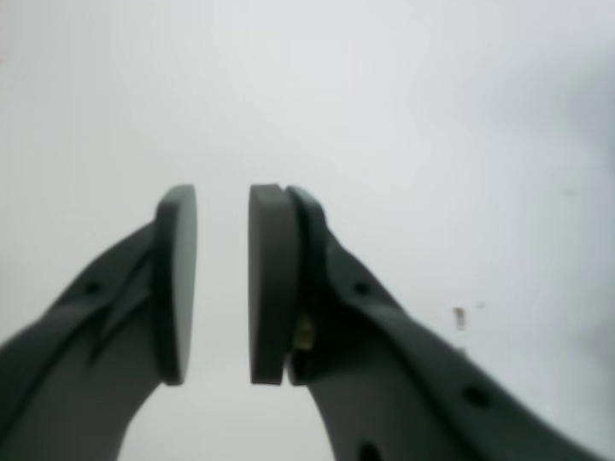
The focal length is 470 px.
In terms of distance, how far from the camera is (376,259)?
0.225m

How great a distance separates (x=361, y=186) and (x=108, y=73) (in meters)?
0.144

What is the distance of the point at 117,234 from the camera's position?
226mm

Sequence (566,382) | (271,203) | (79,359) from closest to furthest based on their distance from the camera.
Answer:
1. (79,359)
2. (271,203)
3. (566,382)

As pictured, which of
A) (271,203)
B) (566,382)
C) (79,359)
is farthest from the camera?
(566,382)

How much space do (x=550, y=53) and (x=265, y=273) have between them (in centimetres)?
20.7

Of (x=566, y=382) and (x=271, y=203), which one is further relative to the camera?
(x=566, y=382)

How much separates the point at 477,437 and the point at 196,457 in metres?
0.196

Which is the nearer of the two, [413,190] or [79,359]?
[79,359]

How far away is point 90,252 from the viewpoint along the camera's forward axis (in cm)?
22.5

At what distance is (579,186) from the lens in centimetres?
22.9

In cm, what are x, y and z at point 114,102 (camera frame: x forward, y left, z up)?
(23.3, 10.1, 6.8)

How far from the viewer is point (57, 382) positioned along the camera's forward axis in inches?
2.38

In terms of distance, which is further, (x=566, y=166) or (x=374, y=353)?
(x=566, y=166)

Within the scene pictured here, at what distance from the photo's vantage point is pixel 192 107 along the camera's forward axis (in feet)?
0.761

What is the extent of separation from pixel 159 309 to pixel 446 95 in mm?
190

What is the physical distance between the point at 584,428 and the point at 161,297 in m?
0.215

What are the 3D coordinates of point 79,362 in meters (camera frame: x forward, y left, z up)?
(0.066, 0.035, -0.020)

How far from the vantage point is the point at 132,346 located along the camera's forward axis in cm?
8.2

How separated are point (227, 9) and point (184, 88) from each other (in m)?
0.046

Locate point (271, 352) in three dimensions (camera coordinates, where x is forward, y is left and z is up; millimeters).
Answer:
(95, 8, -25)

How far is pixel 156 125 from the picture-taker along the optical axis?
23.1 cm

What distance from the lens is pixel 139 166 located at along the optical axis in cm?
23.0
